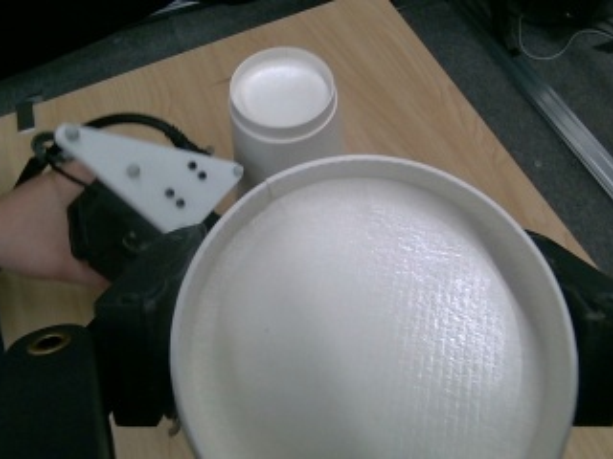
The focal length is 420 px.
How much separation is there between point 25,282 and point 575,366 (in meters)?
0.517

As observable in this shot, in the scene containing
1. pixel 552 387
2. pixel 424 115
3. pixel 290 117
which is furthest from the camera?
pixel 424 115

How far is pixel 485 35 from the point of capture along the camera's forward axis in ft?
4.939

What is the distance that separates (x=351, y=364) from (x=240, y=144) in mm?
202

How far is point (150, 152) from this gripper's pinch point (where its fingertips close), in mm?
128

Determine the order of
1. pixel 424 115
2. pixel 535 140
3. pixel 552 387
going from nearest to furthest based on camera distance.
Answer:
pixel 552 387 < pixel 424 115 < pixel 535 140

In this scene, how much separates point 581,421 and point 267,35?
0.605 meters

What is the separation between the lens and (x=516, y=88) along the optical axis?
141.1 centimetres

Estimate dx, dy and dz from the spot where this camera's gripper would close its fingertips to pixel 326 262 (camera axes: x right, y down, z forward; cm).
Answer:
(-0.7, 0.0, -3.4)

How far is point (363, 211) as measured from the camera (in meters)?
0.081

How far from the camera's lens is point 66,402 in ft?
0.179

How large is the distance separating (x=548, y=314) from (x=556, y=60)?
1.737 metres

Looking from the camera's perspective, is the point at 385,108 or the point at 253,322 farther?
the point at 385,108

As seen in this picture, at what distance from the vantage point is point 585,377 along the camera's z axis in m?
0.070

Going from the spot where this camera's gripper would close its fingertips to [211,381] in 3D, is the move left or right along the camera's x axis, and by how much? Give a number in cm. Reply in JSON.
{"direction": "left", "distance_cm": 2.7}

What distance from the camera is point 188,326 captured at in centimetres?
7.4

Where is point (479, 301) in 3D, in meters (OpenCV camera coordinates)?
(0.032, 0.013, 0.075)

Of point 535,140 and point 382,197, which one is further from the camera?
point 535,140

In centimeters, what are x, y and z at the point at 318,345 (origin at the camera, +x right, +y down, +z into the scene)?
(0.2, 2.0, 7.4)

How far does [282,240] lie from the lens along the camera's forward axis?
0.265 feet

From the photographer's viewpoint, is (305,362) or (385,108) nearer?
(305,362)

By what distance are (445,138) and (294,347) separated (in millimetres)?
492

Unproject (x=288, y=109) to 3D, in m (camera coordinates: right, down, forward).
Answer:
(-0.010, -0.068, 0.235)

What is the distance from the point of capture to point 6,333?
0.428m

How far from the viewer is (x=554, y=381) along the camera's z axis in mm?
69

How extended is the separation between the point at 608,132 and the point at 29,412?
5.505 ft

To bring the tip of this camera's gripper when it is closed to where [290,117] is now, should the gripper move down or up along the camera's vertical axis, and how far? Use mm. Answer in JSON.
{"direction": "up", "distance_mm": 69}
